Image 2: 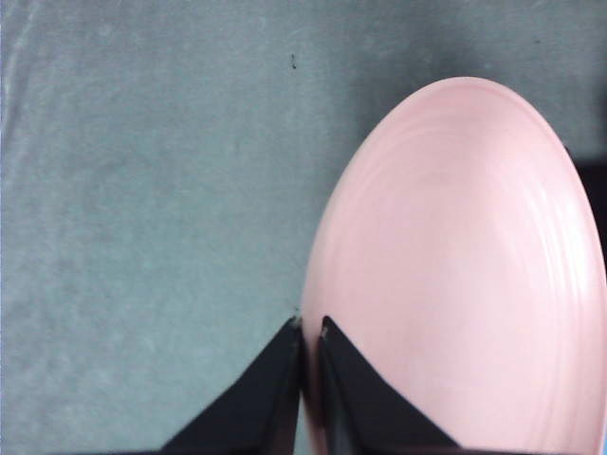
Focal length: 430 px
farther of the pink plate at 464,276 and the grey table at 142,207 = grey table
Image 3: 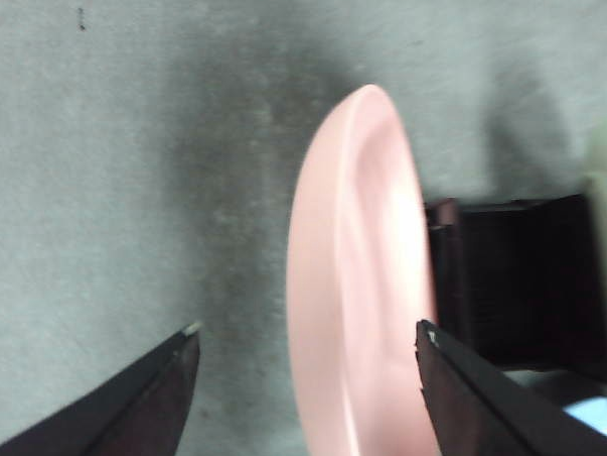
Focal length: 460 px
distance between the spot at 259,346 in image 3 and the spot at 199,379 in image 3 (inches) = 1.7
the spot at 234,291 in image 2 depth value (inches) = 16.4
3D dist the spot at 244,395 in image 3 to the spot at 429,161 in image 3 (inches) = 8.1
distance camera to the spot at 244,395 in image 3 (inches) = 11.6
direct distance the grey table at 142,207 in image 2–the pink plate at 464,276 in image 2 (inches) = 14.5
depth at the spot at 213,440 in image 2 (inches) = 2.7
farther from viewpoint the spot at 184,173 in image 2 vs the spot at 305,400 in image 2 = spot at 184,173 in image 2
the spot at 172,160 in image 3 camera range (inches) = 12.0
